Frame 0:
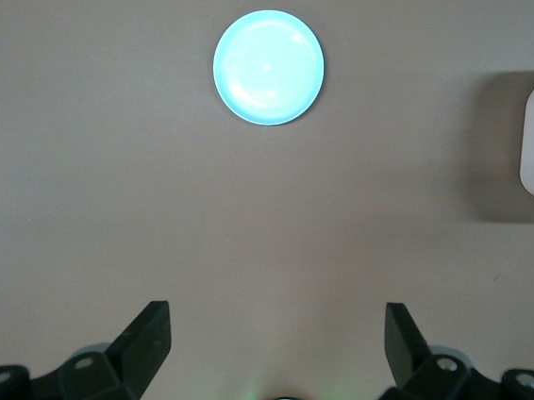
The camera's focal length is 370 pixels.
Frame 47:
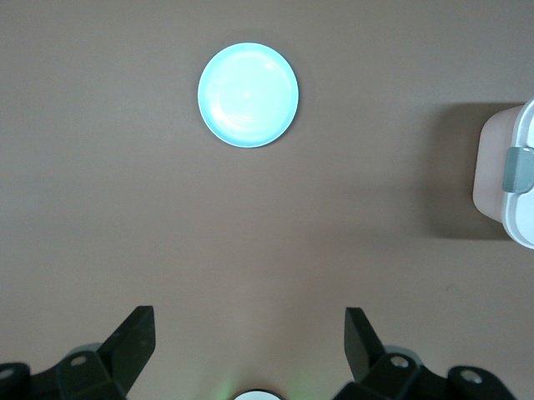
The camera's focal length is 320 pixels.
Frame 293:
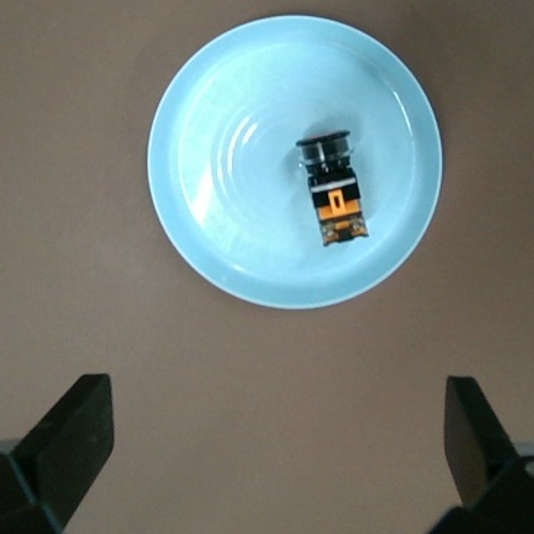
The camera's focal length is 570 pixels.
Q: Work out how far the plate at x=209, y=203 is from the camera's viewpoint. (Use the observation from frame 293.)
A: 36.9 cm, roughly.
